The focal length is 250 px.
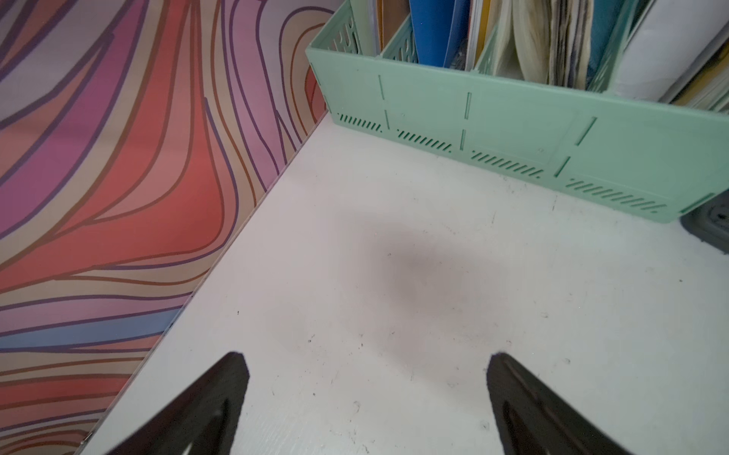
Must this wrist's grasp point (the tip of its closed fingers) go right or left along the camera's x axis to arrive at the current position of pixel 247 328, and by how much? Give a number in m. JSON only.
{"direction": "left", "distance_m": 0.110}

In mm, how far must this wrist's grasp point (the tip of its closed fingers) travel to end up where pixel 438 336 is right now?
125

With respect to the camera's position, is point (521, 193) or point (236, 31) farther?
point (236, 31)

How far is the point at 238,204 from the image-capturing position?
32.0cm

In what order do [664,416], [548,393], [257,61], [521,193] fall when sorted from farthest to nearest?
[257,61] → [521,193] → [664,416] → [548,393]

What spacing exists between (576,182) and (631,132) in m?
0.05

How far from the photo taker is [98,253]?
0.23m

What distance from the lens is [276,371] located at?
0.21m

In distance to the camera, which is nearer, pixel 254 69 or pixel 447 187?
pixel 447 187

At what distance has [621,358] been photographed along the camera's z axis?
174 millimetres

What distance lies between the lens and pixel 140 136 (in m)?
0.23

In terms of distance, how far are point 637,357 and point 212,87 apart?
418 mm

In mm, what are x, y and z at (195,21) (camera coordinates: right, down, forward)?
(-157, -175, 235)

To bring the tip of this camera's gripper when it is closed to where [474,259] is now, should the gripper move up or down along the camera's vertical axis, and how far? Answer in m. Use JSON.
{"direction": "up", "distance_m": 0.022}

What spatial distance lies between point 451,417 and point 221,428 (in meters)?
0.16

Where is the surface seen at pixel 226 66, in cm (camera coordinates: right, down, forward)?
(-14.8, -15.7, 27.1)

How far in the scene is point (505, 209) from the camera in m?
0.24

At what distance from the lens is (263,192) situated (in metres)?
0.34

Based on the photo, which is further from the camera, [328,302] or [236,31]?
[236,31]

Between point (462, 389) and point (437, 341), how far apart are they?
3.3 centimetres

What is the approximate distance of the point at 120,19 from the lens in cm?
19.6

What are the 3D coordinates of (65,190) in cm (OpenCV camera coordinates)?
(-23.8, -2.4, 20.2)

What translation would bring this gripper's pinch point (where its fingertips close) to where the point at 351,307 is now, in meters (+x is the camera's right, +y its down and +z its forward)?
(-0.012, 0.019, 0.130)

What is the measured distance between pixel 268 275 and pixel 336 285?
74 mm

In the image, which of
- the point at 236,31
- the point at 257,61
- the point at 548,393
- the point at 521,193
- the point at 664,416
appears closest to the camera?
the point at 548,393

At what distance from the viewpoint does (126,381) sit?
0.898 feet

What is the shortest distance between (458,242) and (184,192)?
286mm
